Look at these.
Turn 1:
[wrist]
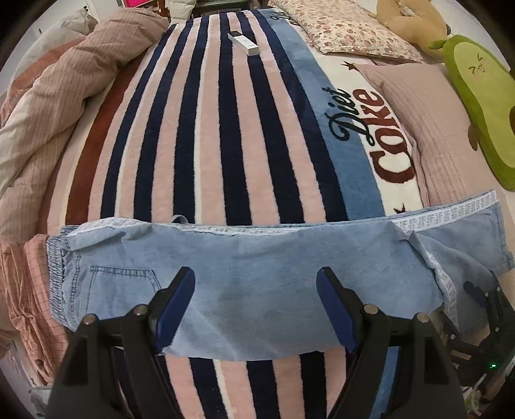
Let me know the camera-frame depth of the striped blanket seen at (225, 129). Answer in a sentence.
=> The camera is separated from the striped blanket seen at (225, 129) by 11.3 inches.
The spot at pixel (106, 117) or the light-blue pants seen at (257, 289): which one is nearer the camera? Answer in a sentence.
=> In this photo, of the spot at pixel (106, 117) and the light-blue pants seen at (257, 289), the one closer to the camera is the light-blue pants seen at (257, 289).
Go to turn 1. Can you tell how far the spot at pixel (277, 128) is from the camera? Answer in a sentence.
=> The spot at pixel (277, 128) is at a depth of 11.3 inches.
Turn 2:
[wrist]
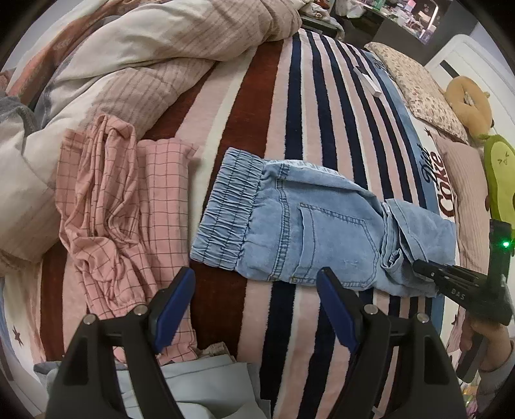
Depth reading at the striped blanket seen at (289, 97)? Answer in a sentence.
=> The distance between the camera and the striped blanket seen at (289, 97) comes out to 14.7 inches.
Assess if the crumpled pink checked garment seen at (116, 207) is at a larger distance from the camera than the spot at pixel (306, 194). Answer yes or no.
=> no
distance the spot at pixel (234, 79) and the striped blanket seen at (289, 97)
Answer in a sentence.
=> The segment joining the spot at pixel (234, 79) and the striped blanket seen at (289, 97) has a length of 5.3 inches.
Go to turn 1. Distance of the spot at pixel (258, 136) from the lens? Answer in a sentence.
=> From where the picture was taken, the spot at pixel (258, 136) is about 11.1 inches away.
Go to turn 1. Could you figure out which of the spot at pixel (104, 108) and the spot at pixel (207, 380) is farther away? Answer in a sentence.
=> Comparing the spot at pixel (104, 108) with the spot at pixel (207, 380), the object at greater depth is the spot at pixel (104, 108).
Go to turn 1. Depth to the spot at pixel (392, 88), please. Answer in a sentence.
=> The distance between the camera and the spot at pixel (392, 88) comes out to 10.5 inches.
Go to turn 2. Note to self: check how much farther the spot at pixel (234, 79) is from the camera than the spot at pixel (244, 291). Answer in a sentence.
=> The depth gap between the spot at pixel (244, 291) and the farther spot at pixel (234, 79) is 5.2 inches.
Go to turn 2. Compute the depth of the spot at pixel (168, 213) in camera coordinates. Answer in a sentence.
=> The depth at the spot at pixel (168, 213) is 8.4 inches.
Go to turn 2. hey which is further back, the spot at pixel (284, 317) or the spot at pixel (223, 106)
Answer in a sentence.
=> Comparing the spot at pixel (223, 106) and the spot at pixel (284, 317), the more distant object is the spot at pixel (223, 106).
